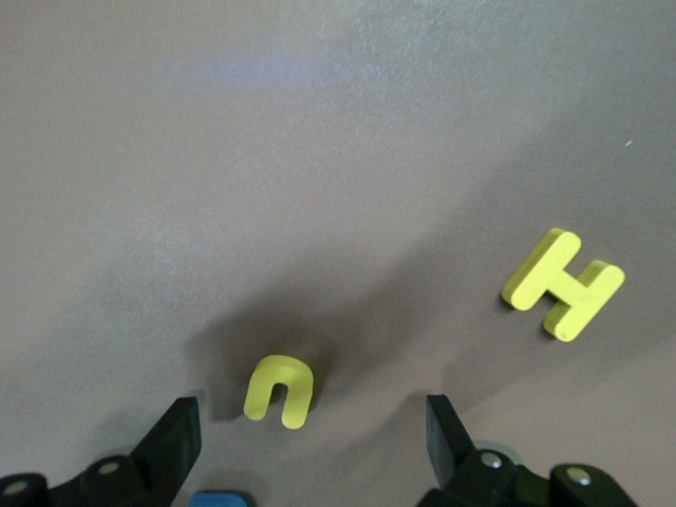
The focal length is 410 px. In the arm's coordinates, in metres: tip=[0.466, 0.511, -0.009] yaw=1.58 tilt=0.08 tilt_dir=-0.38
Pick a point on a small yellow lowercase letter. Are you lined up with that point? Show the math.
Small yellow lowercase letter: pixel (300, 395)
Spot straight below the gripper: (313, 404)
Gap right in the picture ≈ -0.003 m
Gap up in the picture ≈ 0.012 m
Picture right, in the arm's axes = (cos(yaw), sin(yaw)) = (cos(1.58), sin(1.58)) = (-0.009, 1.000)
Picture up, in the arm's axes = (-sin(yaw), cos(yaw)) = (-1.000, -0.009)
Move = gap right * picture right + gap up * picture up = -0.003 * (-0.009, 1.000) + 0.012 * (-1.000, -0.009) = (-0.012, -0.003) m
Goal = tip + move = (0.466, 0.511) + (-0.012, -0.003) = (0.454, 0.508) m
Distance to move = sqrt((-0.012)^2 + (-0.003)^2) = 0.012 m
Lined up (within 0.02 m)? 0.012 < 0.02, so yes
